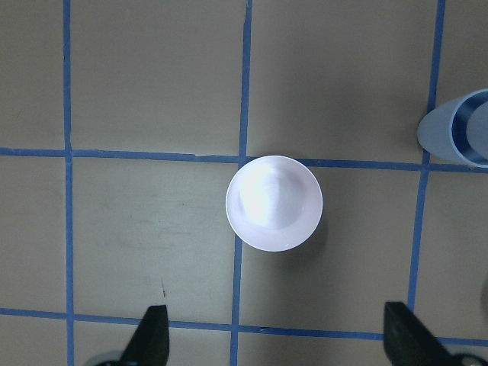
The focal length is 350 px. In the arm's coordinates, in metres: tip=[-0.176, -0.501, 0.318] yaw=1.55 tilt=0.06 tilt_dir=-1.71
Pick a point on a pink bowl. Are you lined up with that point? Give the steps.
Pink bowl: pixel (274, 201)
Spot straight below the gripper: (269, 204)
Error right in the image ≈ 0.007 m
Error up in the image ≈ 0.003 m
Image right, in the arm's axes = (cos(yaw), sin(yaw)) = (cos(1.55), sin(1.55)) = (0.021, 1.000)
Image up, in the arm's axes = (-sin(yaw), cos(yaw)) = (-1.000, 0.021)
Move = error right · image right + error up · image up = 0.007 · (0.021, 1.000) + 0.003 · (-1.000, 0.021) = (-0.003, 0.007) m
Target = tip + move = (-0.176, -0.501) + (-0.003, 0.007) = (-0.179, -0.494) m
Length of the move = √((-0.003)² + 0.007²) = 0.008 m
Lined up (within 0.02 m)? 0.008 < 0.02, so yes
